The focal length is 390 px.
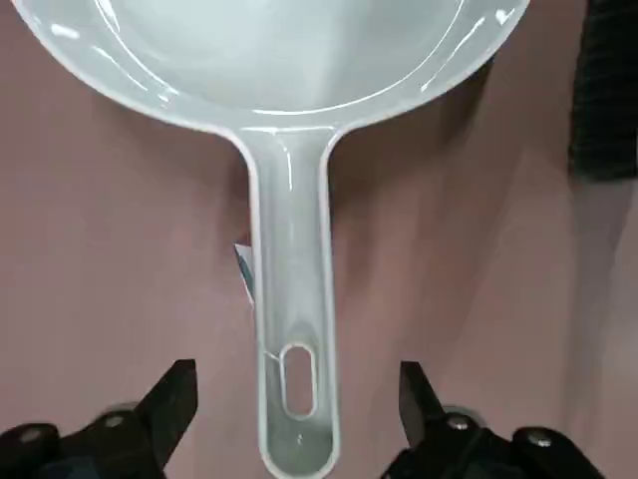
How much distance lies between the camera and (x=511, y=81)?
0.675 feet

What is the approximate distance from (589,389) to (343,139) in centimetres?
22.5

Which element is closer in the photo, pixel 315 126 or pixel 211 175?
pixel 315 126

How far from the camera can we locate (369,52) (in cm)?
19.4

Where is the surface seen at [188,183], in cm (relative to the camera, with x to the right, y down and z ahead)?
(-7.2, -3.4, 21.0)

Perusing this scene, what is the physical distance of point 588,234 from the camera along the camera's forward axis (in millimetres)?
226

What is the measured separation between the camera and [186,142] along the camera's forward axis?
0.205 meters

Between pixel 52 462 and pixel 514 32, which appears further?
pixel 514 32

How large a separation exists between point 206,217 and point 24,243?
0.103 meters

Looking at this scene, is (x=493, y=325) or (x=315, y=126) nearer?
(x=315, y=126)

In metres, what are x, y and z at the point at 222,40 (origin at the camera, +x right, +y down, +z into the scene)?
(-0.048, -0.101, 0.189)

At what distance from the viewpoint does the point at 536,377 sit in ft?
0.803

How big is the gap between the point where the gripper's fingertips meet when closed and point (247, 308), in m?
0.080

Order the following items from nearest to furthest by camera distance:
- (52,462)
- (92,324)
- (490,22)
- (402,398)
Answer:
1. (52,462)
2. (402,398)
3. (490,22)
4. (92,324)

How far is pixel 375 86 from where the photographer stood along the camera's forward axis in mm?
194

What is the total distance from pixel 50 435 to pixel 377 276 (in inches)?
6.57

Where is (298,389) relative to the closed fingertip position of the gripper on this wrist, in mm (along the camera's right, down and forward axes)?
(-5, 38, 81)

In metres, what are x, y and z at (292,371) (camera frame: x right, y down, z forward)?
(-0.017, 0.077, 0.234)

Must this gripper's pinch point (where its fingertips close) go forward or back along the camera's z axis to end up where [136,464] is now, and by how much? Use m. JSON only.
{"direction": "back", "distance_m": 0.080}

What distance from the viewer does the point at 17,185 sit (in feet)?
0.676

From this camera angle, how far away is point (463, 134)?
0.690 ft

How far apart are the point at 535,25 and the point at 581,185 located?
0.298ft

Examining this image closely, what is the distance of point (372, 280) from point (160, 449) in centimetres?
14.3

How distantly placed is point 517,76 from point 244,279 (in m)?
0.186

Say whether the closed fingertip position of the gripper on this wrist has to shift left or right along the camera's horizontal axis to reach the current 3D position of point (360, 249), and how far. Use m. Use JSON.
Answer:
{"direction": "right", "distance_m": 0.031}

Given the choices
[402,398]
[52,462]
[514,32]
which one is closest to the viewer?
[52,462]

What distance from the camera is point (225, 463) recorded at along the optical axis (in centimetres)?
24.8
